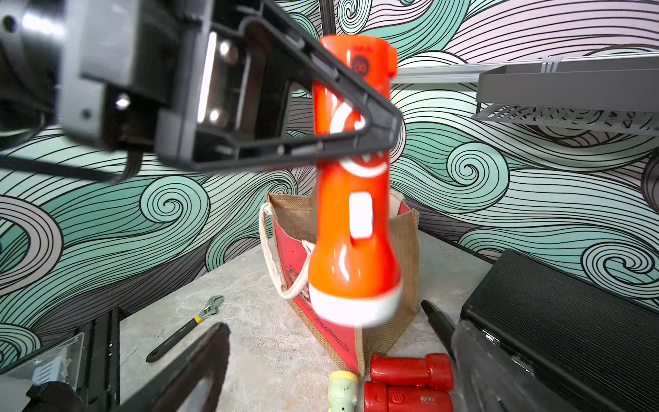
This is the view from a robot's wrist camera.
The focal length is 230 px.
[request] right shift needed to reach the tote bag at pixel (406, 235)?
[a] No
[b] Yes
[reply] b
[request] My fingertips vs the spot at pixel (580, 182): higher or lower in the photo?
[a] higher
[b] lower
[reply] b
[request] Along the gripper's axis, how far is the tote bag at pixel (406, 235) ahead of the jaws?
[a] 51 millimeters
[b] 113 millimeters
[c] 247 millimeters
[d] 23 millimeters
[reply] c
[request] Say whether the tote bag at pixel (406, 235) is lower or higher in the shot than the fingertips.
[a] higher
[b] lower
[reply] a
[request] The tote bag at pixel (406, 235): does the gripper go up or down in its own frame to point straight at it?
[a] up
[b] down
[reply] b
